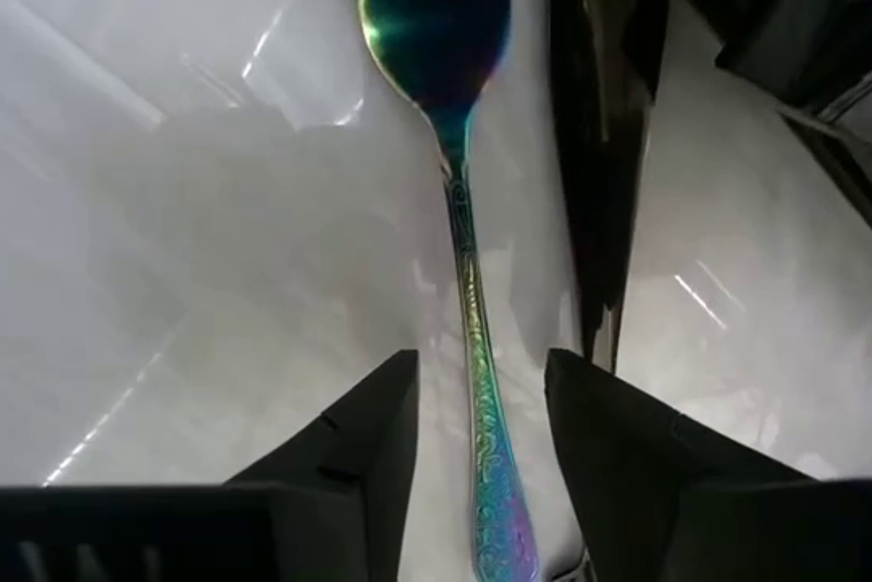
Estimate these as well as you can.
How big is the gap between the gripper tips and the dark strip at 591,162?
4.8 centimeters
